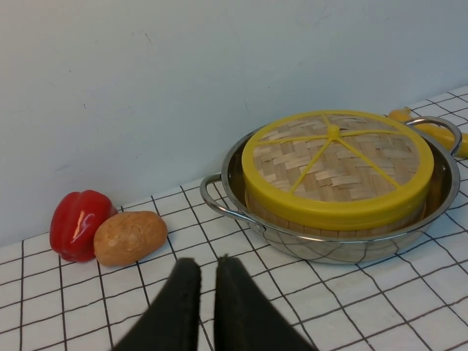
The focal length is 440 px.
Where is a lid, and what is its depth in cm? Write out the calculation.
Pixel: (338, 164)
Endpoints: (243, 170), (432, 170)
Span in the image = 432 − 243 = 189 px
Actual span ≈ 20.5 cm
Depth = focal length × actual span ÷ span in the image = 440 × 20.5 ÷ 189 = 47.7 cm
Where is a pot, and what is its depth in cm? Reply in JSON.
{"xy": [312, 247], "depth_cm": 46.0}
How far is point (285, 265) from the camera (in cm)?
51.1
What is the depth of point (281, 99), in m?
0.68
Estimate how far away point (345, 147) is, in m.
0.51
